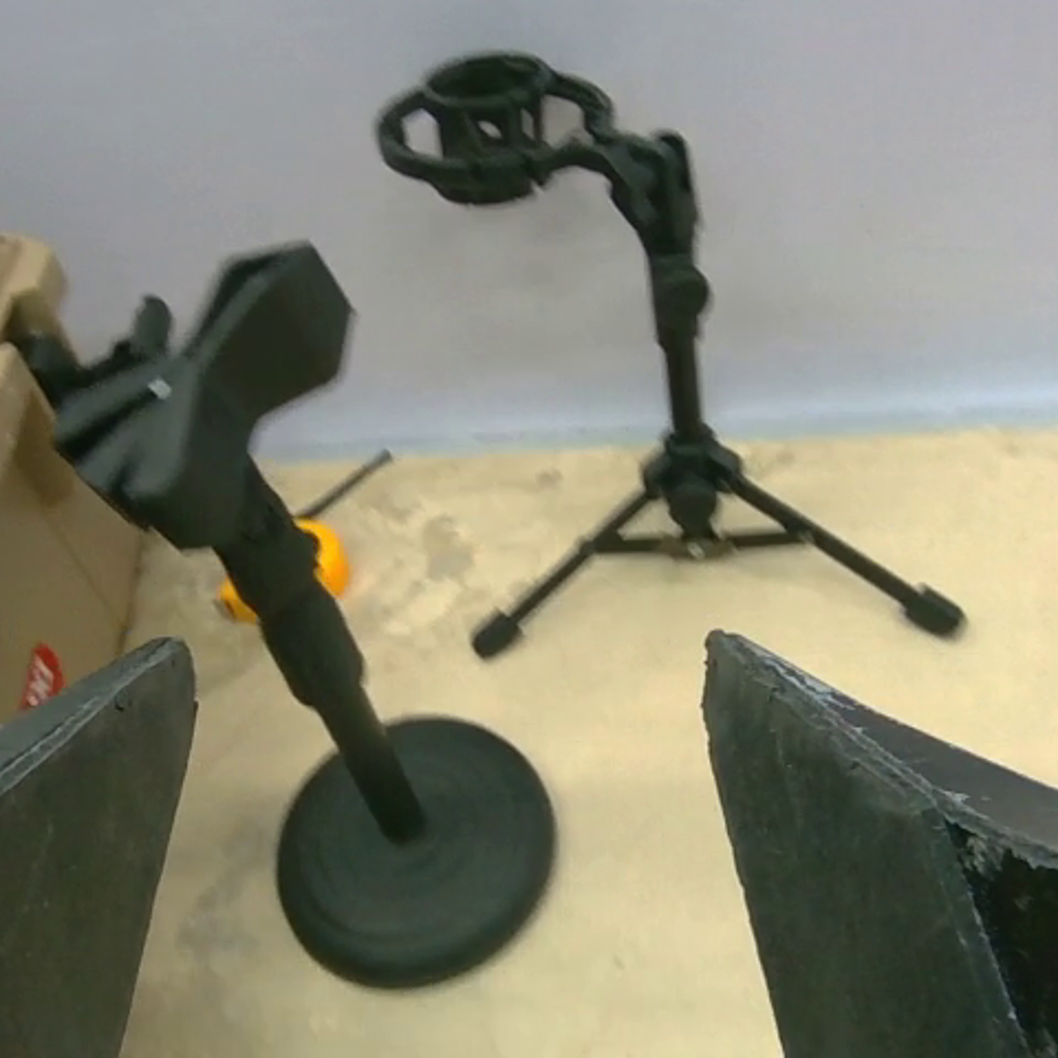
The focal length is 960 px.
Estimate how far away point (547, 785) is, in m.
0.38
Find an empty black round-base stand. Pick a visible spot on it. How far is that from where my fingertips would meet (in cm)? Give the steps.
Where the fingertips would meet: pixel (437, 712), depth ≈ 14.8 cm
Empty black round-base stand: pixel (413, 849), depth ≈ 35.5 cm
Ahead = object depth − fingertip depth = 35.5 − 14.8 = 20.7 cm
Right of the fingertips ≈ -1.2 cm
Down from the fingertips ≈ 8.8 cm
Distance = √(ahead² + right² + down²) = √(20.7² + (-1.2)² + 8.8²) = 22.5 cm
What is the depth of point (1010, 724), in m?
0.35
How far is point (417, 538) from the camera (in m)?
0.51
